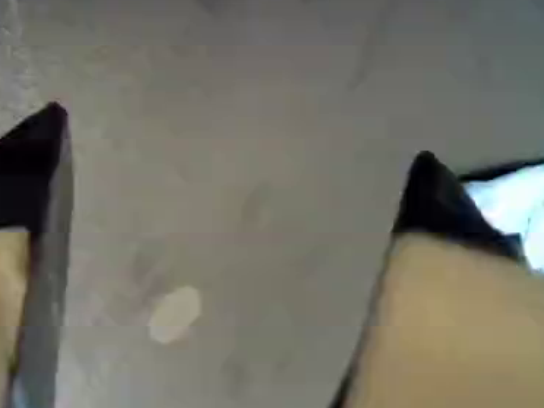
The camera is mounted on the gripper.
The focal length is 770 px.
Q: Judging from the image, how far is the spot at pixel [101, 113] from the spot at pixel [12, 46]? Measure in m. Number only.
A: 0.018
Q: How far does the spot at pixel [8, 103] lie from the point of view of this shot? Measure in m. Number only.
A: 0.103
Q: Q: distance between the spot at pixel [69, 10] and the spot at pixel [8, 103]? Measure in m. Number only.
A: 0.015
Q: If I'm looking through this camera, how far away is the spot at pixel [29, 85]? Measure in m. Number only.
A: 0.103
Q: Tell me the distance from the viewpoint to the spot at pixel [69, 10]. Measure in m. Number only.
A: 0.102
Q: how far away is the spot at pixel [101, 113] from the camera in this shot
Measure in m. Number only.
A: 0.113
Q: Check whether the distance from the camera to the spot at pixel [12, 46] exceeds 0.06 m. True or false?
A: true
